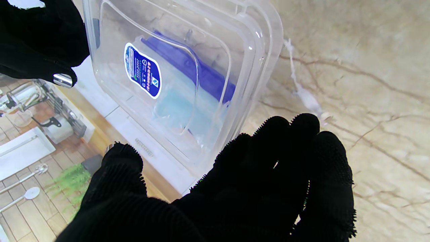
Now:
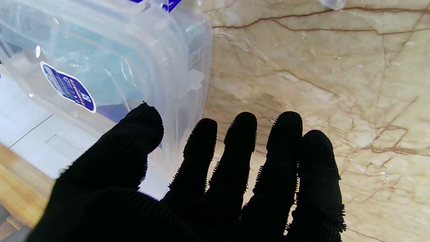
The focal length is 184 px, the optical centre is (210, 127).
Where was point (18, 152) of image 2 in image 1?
[110, 122]
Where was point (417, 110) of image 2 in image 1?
[361, 177]
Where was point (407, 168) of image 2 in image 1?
[358, 204]
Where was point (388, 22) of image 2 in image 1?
[345, 135]
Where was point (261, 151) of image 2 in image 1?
hidden
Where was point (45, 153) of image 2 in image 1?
[127, 126]
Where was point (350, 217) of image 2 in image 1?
hidden
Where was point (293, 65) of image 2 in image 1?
hidden
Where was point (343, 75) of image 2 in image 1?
hidden
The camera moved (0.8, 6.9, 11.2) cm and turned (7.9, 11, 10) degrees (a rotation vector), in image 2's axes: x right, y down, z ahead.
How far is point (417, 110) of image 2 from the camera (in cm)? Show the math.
Match in image 1: (361, 177)
Lens distortion: too large to triangulate
Estimated depth ≈ 11.2 cm
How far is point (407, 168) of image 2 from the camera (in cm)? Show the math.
Match in image 1: (358, 204)
Lens distortion: too large to triangulate
Estimated depth ≈ 13.8 cm
